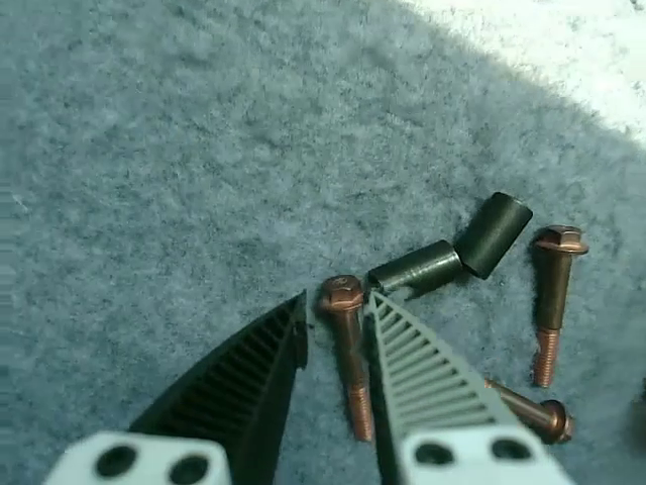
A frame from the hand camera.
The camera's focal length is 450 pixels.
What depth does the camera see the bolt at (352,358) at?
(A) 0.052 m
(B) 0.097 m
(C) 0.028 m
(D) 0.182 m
(D)
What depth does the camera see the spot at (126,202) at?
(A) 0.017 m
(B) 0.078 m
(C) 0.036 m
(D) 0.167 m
(D)
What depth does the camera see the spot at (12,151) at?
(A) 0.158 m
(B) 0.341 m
(A)
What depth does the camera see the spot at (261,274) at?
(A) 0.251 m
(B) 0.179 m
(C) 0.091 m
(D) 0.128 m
(B)
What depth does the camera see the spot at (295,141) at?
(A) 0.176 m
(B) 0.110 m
(A)
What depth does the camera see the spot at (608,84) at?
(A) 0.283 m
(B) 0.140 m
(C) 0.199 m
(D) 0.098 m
(C)
